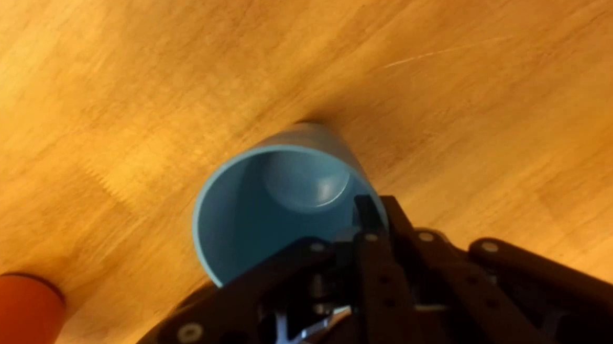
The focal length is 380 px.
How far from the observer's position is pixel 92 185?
0.238 metres

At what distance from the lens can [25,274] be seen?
0.255 m

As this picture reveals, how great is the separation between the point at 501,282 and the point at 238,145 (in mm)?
165

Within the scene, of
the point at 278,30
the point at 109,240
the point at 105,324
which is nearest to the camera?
the point at 278,30

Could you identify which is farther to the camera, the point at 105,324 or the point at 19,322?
the point at 105,324

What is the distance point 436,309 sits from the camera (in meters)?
0.096

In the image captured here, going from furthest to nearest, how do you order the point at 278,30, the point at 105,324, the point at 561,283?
the point at 105,324 → the point at 278,30 → the point at 561,283

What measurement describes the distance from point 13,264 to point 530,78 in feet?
1.147

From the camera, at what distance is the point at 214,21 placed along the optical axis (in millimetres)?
210

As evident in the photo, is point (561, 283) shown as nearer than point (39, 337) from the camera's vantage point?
Yes

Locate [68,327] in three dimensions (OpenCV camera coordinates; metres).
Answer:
(-0.170, 0.112, 0.273)

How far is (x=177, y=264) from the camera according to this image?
26.2cm

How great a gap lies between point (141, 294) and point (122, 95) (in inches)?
5.45

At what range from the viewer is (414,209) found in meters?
0.261

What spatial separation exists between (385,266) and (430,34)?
0.539 feet

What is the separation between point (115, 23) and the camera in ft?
0.679

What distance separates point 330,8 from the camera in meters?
0.212

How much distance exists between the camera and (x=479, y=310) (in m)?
0.086

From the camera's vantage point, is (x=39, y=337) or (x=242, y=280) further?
(x=39, y=337)

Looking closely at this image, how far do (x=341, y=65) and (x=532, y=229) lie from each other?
0.181 metres

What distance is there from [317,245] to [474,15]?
17.4cm

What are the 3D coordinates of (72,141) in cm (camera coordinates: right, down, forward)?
(-13.9, -1.8, 22.7)

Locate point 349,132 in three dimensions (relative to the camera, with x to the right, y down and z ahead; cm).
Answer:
(2.7, -2.5, 23.8)
